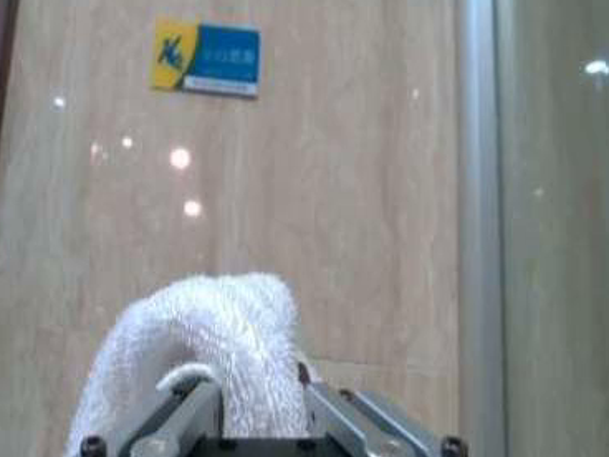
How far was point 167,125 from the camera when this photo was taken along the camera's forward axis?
1.890 ft

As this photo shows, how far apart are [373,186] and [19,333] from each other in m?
0.39

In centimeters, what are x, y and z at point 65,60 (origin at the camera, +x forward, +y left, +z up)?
(56.6, 26.5, 14.0)

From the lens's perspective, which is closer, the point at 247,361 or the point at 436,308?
the point at 247,361

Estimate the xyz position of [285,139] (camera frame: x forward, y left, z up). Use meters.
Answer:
(0.598, 0.022, 0.074)

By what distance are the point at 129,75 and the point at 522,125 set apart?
42.6 centimetres

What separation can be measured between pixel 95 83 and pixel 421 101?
0.37 meters

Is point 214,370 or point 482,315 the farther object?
point 482,315

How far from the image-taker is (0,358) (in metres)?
0.51

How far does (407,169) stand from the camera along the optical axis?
0.62 metres

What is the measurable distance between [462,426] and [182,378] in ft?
1.50

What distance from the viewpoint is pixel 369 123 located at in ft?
2.03

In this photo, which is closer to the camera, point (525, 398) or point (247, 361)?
point (247, 361)

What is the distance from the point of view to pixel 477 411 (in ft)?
1.83

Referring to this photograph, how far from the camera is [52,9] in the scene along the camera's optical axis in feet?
1.88

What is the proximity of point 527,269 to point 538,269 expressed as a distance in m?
0.01

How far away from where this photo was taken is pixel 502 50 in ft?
2.05

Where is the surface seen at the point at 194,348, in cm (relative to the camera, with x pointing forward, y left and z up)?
(18.1, 3.7, -3.0)

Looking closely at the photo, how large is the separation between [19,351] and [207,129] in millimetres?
262

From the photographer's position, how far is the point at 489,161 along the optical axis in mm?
606

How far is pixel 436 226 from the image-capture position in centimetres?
61.2
